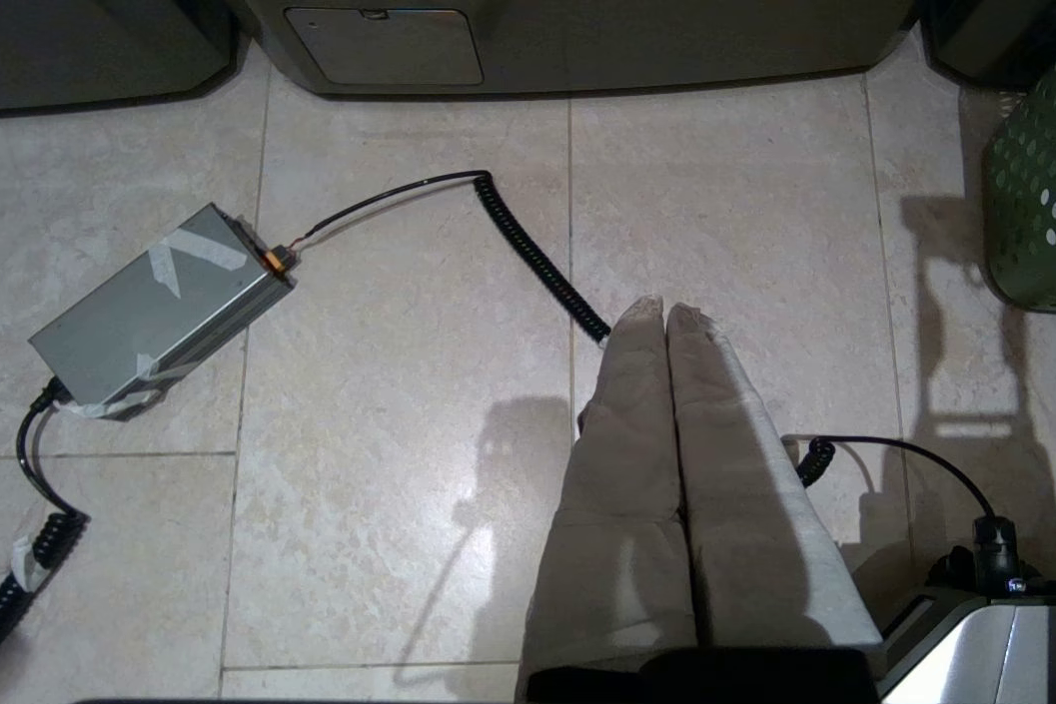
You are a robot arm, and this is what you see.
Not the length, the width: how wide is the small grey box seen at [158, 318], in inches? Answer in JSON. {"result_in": 4.3}
